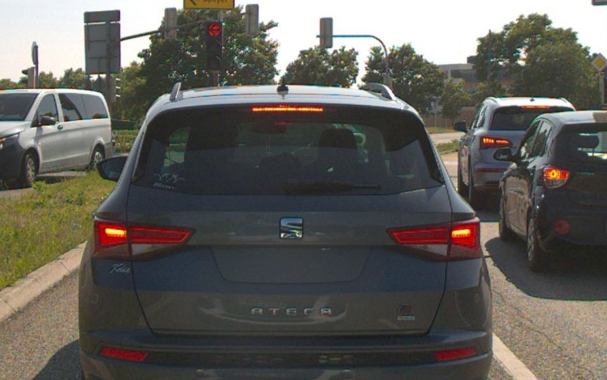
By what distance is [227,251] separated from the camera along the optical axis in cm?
438

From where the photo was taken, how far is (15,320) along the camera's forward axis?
8.02 metres

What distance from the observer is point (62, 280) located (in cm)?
988

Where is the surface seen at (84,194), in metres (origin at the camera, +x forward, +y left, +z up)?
(15.90, 3.13, -0.06)

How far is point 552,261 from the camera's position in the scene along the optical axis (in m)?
10.7

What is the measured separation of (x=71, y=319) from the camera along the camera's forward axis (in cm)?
802

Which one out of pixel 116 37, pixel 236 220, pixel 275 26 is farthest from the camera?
pixel 275 26

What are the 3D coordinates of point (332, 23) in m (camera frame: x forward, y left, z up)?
(51.57, -1.35, 7.31)

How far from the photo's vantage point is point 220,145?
448 centimetres

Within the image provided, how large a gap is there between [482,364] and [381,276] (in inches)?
19.9

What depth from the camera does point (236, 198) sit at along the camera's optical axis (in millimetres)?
4383

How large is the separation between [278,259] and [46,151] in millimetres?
18186

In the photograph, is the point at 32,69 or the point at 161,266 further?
the point at 32,69

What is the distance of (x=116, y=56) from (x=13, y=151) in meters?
31.6

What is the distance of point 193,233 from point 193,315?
0.31 meters

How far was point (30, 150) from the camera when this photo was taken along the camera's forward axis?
68.7 feet

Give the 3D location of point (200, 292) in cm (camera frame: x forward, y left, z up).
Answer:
(434, 40, -37)

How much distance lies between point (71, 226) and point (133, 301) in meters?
8.44

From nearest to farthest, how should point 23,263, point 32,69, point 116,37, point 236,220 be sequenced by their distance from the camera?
1. point 236,220
2. point 23,263
3. point 32,69
4. point 116,37

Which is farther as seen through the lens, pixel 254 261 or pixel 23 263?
pixel 23 263

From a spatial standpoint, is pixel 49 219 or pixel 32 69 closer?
pixel 49 219

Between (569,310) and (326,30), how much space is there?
142ft

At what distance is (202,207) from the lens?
4.35 meters
